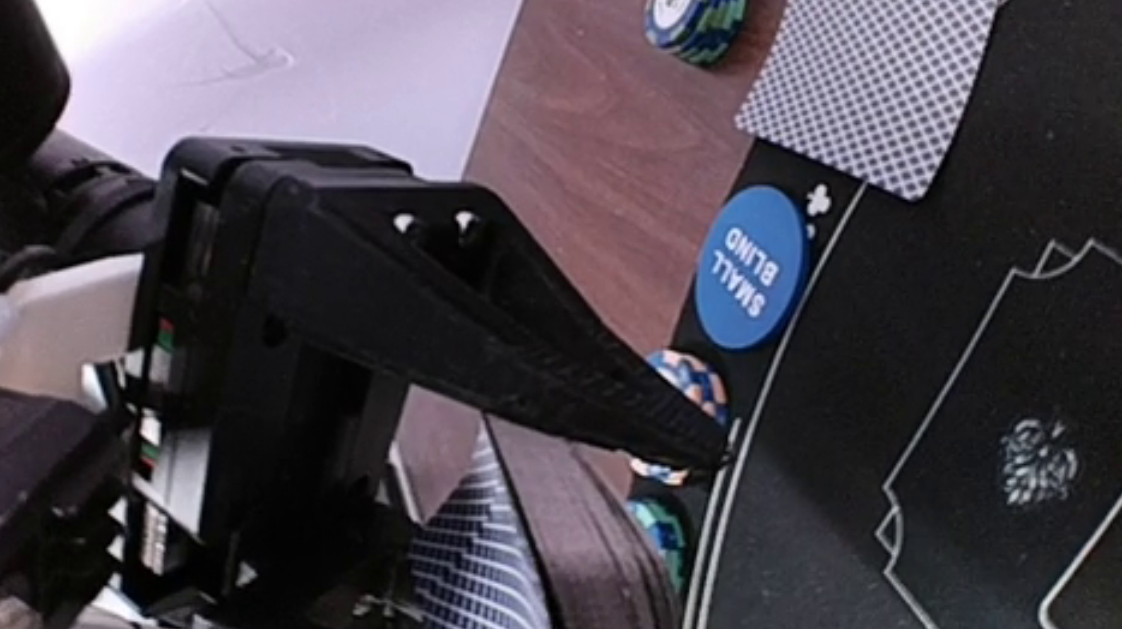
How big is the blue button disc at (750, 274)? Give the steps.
Real size ≈ 4.9 cm
Edge pixels: (729, 350), (775, 188)
Size in pixels = √((775 − 729)² + (350 − 188)²) = 168 px
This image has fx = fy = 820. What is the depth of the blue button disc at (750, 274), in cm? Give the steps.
Distance from the camera = focal length × real size ÷ size in pixels = 820 × 4.9 ÷ 168 = 23.9 cm
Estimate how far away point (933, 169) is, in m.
0.176
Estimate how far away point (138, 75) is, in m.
0.496
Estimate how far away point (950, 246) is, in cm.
17.1
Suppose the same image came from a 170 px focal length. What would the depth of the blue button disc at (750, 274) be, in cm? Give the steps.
Distance from the camera = focal length × real size ÷ size in pixels = 170 × 4.9 ÷ 168 = 5.0 cm
